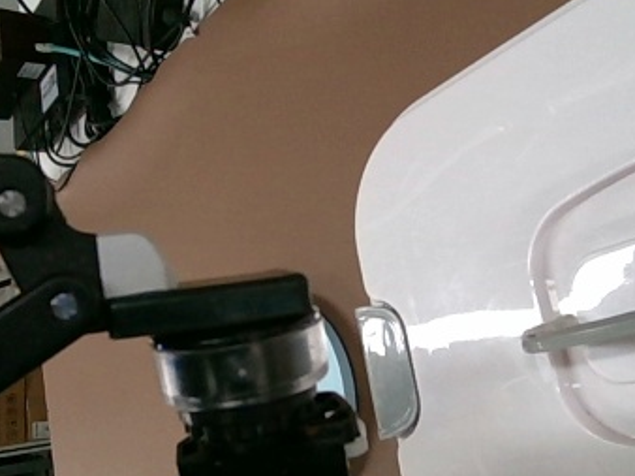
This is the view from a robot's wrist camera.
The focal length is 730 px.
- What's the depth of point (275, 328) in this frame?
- 0.133 m
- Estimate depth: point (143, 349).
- 0.947 m
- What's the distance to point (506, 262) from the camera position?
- 0.298 m
